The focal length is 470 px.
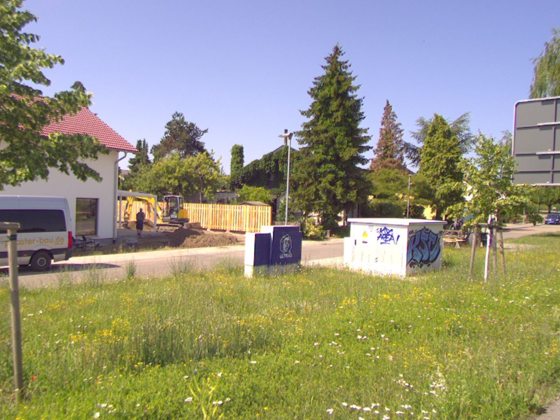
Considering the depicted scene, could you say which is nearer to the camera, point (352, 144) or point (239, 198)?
point (352, 144)

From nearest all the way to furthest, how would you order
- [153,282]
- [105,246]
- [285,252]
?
[153,282], [285,252], [105,246]

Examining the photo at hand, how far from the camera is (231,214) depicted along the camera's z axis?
34.6 metres

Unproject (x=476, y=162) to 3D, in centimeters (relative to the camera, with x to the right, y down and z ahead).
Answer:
(513, -120, 1348)

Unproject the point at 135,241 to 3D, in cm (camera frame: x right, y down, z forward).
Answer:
(-788, 166, 2500)

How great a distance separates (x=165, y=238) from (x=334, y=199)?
1259cm

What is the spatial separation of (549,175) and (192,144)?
173ft

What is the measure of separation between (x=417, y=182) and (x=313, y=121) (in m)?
17.4

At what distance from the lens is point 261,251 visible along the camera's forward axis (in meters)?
14.9

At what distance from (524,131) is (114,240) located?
20456 millimetres

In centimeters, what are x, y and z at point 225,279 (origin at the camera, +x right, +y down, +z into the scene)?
(-144, 176, 1228)

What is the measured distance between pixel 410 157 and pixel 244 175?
2330 cm

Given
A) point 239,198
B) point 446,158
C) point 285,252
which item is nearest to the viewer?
point 285,252

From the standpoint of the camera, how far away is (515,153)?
1320cm

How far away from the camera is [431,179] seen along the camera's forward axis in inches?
1968

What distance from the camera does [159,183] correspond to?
37688 mm

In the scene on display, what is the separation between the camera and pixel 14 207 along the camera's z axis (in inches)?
580

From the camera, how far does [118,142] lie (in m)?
26.1

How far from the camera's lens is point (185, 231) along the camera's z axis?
93.8ft

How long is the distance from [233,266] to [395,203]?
26641 mm

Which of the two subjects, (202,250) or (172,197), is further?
(172,197)

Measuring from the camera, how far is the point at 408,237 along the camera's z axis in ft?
56.4
